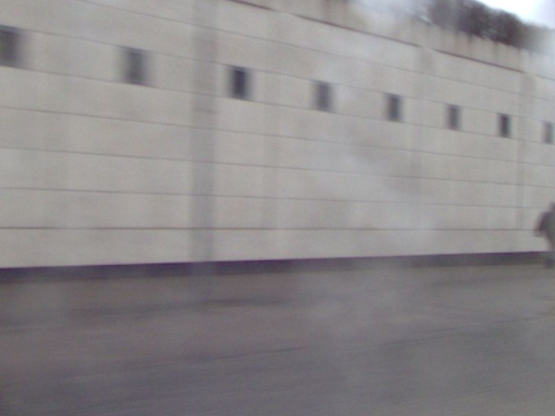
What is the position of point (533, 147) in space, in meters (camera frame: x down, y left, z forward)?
(-1.61, -7.03, 23.12)

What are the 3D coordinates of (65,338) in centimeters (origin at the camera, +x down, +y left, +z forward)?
(120, 201, 756)

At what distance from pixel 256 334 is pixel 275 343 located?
1.68ft

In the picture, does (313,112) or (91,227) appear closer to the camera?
(91,227)

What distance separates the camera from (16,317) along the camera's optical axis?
8.63 m

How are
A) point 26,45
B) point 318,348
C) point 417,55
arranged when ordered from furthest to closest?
point 417,55 > point 26,45 > point 318,348

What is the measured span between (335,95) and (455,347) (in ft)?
32.1

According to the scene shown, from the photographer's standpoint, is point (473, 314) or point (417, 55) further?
point (417, 55)

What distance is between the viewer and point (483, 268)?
61.6 feet

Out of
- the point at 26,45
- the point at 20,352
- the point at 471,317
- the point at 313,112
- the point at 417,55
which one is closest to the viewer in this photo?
the point at 20,352

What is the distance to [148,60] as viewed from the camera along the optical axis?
14.0 m

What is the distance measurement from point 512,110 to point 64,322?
16715mm

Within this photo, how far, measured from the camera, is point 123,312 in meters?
9.50

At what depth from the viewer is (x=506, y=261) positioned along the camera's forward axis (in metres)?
21.7

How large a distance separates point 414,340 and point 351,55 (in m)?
10.2

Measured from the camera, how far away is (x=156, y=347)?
7.44 metres

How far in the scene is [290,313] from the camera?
10111mm

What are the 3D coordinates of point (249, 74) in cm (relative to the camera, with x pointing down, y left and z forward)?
(-247, 57, 1569)

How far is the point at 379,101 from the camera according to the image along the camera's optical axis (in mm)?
18488

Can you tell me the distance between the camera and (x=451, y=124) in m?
20.4

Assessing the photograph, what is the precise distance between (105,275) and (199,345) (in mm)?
5988

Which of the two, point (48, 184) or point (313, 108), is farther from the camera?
point (313, 108)

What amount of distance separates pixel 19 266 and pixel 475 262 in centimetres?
1224
